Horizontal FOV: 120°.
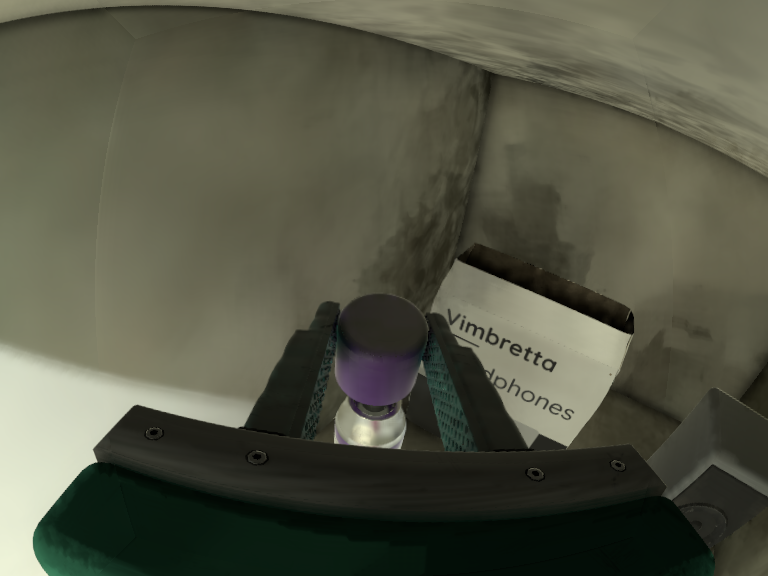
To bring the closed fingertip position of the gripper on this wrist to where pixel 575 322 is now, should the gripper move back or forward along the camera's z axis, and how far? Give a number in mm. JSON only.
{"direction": "forward", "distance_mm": 27}

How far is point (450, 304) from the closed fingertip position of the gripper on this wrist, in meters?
0.095

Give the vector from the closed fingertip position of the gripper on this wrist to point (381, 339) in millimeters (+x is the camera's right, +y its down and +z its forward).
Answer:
(1, 2, -36)

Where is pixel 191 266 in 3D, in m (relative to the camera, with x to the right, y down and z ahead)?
(-0.088, -0.010, 0.153)

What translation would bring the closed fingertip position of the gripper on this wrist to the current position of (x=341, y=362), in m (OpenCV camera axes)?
(-0.020, 0.016, -0.024)

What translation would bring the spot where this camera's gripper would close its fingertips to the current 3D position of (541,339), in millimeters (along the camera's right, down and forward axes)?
(117, 16, 44)

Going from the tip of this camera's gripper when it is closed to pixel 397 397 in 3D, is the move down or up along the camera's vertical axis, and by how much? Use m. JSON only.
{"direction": "down", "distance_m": 0.036}

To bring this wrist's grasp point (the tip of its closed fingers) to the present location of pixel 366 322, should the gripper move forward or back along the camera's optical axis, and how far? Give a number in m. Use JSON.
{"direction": "back", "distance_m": 0.029}

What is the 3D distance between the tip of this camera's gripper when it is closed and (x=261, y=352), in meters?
0.080

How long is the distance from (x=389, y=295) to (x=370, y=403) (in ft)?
0.193

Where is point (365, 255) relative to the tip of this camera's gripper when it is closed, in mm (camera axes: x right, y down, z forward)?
(-13, -48, 82)

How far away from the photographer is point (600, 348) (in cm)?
22.8

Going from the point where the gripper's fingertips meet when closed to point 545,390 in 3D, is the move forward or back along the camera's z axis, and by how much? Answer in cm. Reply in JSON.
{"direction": "forward", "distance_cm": 5.7}

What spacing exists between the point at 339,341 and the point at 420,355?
0.132ft

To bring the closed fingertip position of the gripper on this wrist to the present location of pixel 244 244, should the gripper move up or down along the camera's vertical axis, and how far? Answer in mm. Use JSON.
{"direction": "up", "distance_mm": 44}

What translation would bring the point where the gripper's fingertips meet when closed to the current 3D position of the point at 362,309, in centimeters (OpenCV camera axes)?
(-0.9, -1.1, -2.3)

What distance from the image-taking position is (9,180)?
69 millimetres

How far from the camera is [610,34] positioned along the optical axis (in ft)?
0.229

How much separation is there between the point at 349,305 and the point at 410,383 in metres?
0.053

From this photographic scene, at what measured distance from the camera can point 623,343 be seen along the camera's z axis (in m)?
0.219
